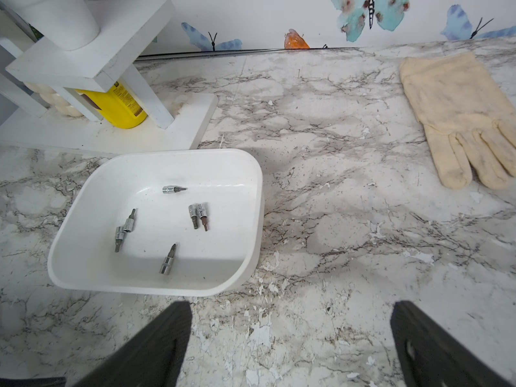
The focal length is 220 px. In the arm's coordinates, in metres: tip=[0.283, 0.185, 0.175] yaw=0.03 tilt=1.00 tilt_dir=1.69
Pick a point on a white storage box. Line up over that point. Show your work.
White storage box: pixel (222, 201)
Where the gripper would land: (308, 323)
Offset right in the picture ≈ -0.118 m
Offset up in the picture ≈ 0.145 m
Picture right, in the arm's axes = (cos(yaw), sin(yaw)) = (cos(0.03), sin(0.03)) = (1.000, 0.030)
Picture up, in the arm's axes = (-sin(yaw), cos(yaw)) = (-0.030, 1.000)
Move = offset right × picture right + offset up × picture up = -0.118 × (1.000, 0.030) + 0.145 × (-0.030, 1.000) = (-0.122, 0.141) m
Goal = tip + move = (0.283, 0.185) + (-0.122, 0.141) = (0.161, 0.326) m
Distance to move = √((-0.122)² + 0.141²) = 0.186 m
Lined up already (within 0.02 m)? 0.186 ≥ 0.02, so no
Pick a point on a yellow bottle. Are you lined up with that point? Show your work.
Yellow bottle: pixel (122, 104)
Where the gripper would land: (308, 323)
Offset right in the picture ≈ -0.283 m
Offset up in the picture ≈ 0.285 m
Picture right, in the arm's axes = (cos(yaw), sin(yaw)) = (cos(0.03), sin(0.03)) = (1.000, 0.030)
Picture up, in the arm's axes = (-sin(yaw), cos(yaw)) = (-0.030, 1.000)
Move = offset right × picture right + offset up × picture up = -0.283 × (1.000, 0.030) + 0.285 × (-0.030, 1.000) = (-0.292, 0.277) m
Goal = tip + move = (0.283, 0.185) + (-0.292, 0.277) = (-0.009, 0.462) m
Distance to move = √((-0.292)² + 0.277²) = 0.402 m
Lined up (within 0.02 m)? 0.402 ≥ 0.02, so no
